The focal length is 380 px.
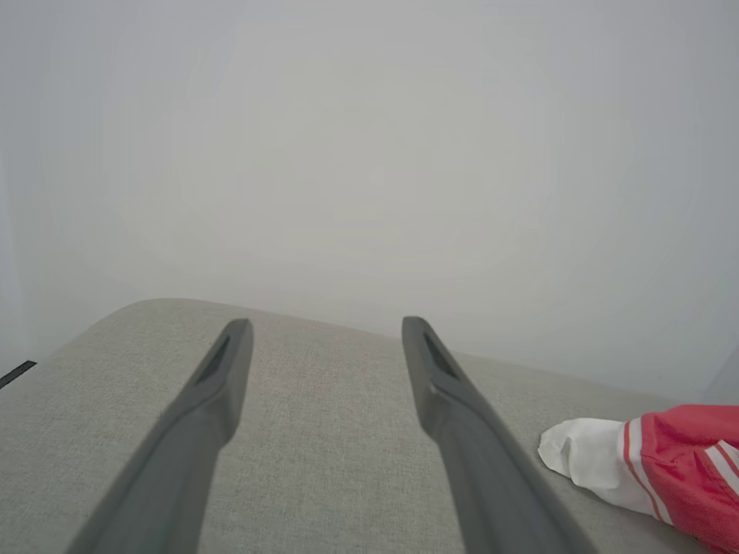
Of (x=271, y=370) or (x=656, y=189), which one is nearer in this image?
(x=271, y=370)

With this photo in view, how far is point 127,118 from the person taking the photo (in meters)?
0.53

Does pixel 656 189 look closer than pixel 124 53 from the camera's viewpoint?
No

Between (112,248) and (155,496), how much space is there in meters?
0.70

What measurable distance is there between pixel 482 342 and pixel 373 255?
255 millimetres

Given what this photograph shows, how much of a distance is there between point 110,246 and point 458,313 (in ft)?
2.02

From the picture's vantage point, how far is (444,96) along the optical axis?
526 millimetres

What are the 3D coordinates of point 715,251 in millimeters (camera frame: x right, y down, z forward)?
(559, -41, 643)

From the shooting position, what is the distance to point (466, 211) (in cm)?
59.5

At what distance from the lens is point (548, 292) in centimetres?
65.8

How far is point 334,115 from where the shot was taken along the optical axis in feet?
1.74

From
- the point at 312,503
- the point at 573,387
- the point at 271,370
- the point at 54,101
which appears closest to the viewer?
the point at 312,503

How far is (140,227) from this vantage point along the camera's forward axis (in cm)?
59.9

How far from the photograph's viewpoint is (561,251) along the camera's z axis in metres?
0.63

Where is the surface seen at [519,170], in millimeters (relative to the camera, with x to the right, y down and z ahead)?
(220, -157, 573)

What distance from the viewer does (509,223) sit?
0.61 meters

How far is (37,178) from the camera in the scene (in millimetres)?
567

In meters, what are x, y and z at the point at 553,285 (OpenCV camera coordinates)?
(0.302, 0.014, 0.654)

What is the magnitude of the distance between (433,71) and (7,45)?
0.64 meters

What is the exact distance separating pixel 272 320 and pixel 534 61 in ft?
1.59

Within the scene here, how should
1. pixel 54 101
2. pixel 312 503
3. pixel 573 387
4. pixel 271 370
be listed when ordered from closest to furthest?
pixel 312 503 → pixel 271 370 → pixel 573 387 → pixel 54 101

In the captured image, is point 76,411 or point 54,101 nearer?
point 76,411

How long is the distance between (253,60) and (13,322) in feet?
2.33
